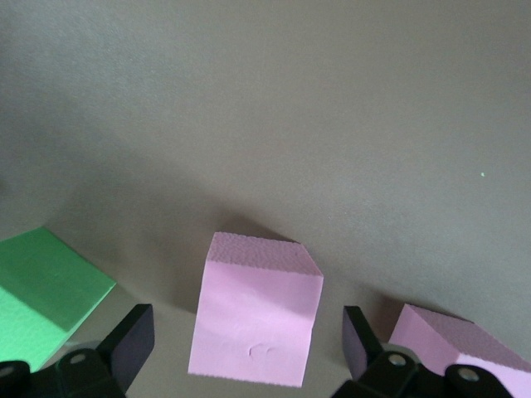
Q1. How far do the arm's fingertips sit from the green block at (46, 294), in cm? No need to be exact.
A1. 10

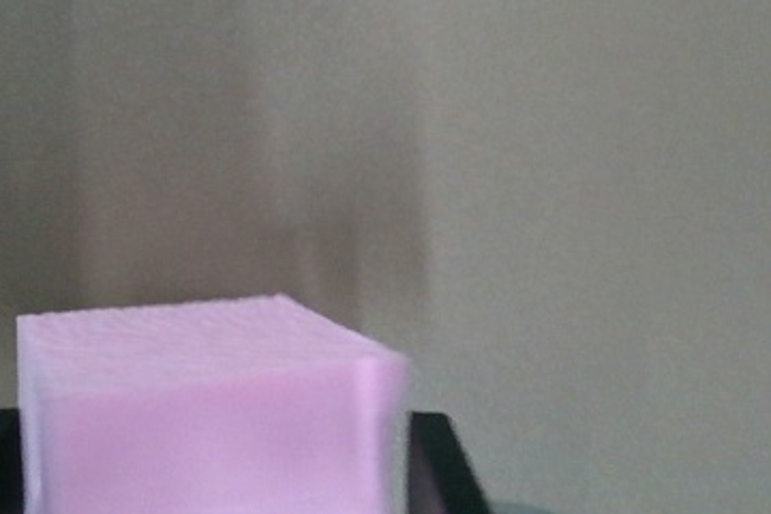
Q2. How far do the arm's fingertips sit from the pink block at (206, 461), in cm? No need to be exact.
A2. 2

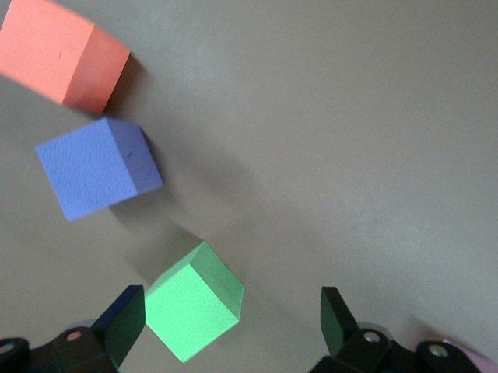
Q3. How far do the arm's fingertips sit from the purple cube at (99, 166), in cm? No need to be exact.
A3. 14

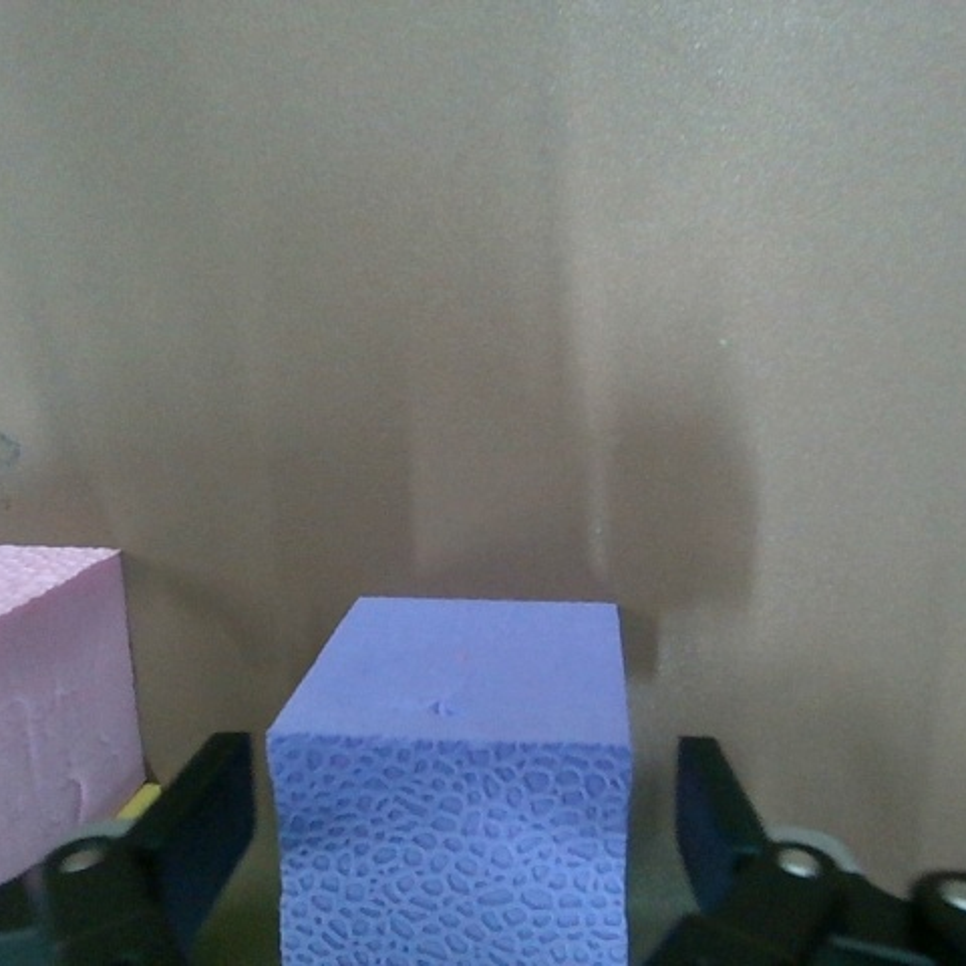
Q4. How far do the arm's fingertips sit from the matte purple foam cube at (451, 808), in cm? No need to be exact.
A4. 4

